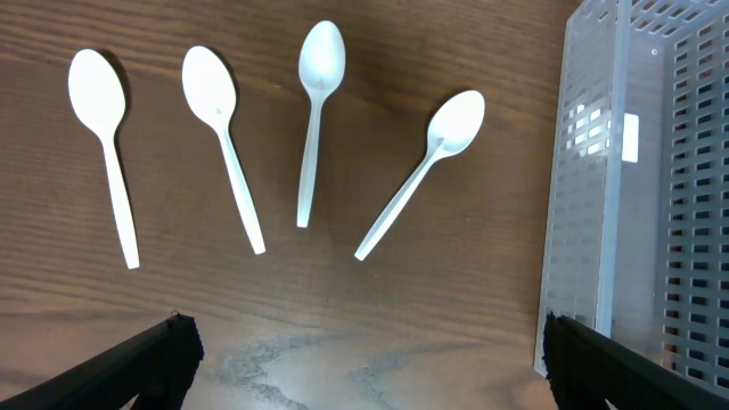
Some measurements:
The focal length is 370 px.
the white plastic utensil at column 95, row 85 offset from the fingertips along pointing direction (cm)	22.4
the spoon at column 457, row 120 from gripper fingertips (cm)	25.1
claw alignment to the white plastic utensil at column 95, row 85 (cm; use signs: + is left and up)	[21.1, 3.1]
